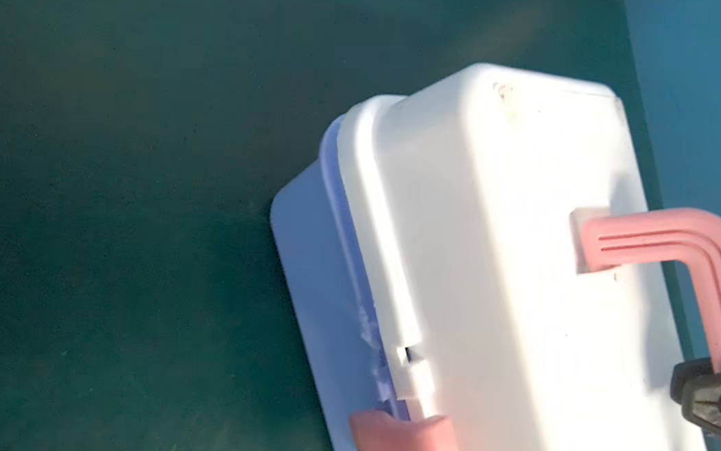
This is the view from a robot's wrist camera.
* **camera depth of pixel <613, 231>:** 172mm
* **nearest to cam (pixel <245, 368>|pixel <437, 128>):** pixel <437, 128>
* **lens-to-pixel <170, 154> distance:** 217mm
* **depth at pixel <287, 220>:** 221mm
